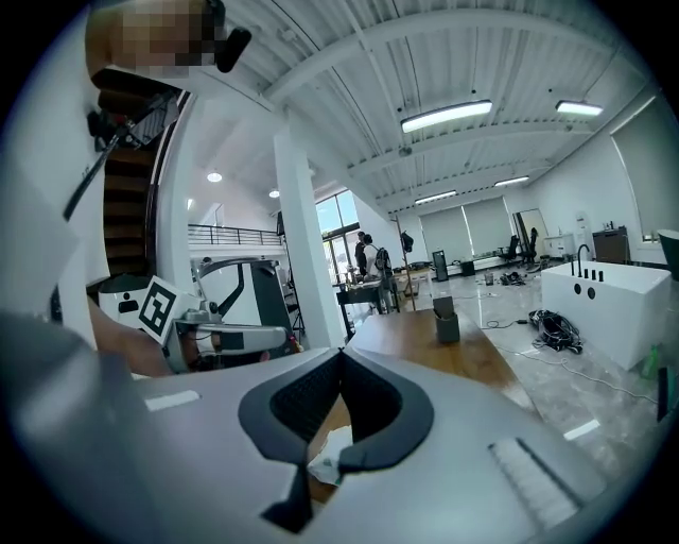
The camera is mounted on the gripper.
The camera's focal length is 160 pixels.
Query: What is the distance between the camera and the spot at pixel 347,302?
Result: Roughly 173.6 centimetres from the viewpoint.
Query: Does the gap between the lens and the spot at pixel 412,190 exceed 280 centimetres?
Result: yes
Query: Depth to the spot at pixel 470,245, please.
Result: Around 403.7 centimetres.
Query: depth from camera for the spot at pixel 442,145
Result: Its depth is about 184.3 centimetres.
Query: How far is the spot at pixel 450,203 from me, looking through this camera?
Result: I'd say 403.4 centimetres.
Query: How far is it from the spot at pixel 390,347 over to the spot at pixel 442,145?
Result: That's roughly 288.2 centimetres.
